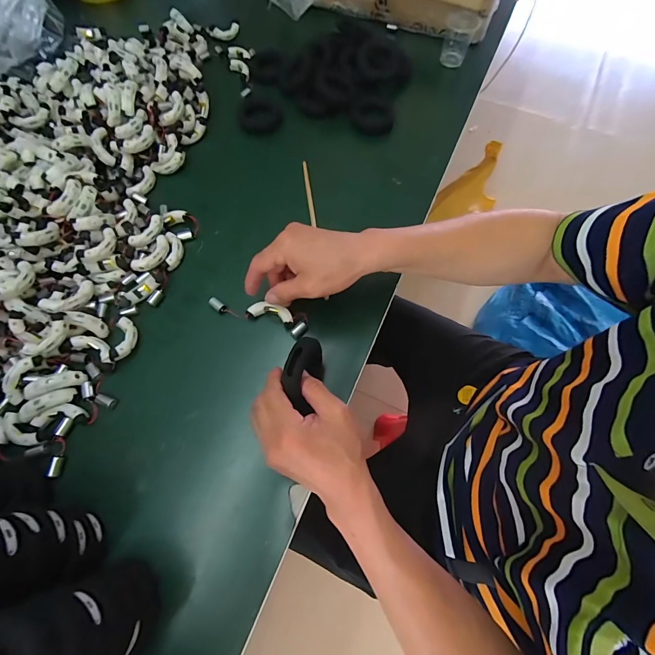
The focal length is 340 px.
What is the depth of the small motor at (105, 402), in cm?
37.9
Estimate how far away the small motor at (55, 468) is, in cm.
35.3
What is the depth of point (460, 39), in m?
0.584
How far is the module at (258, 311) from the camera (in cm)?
41.5
